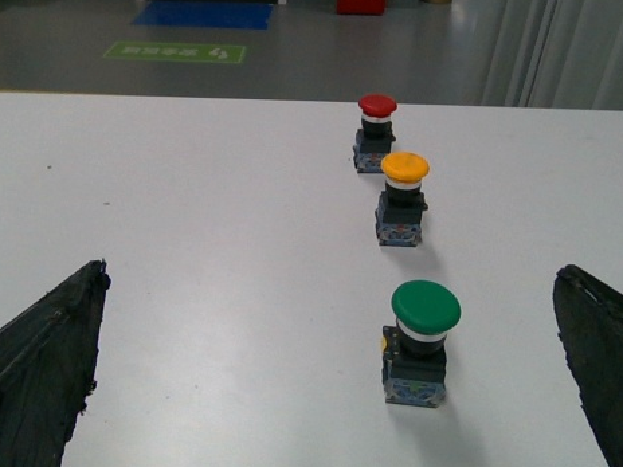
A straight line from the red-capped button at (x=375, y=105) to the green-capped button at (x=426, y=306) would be 268mm long.
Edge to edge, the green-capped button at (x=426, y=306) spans 36mm.
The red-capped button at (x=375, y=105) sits 523mm from the camera.
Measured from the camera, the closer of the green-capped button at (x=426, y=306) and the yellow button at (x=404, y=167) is the green-capped button.
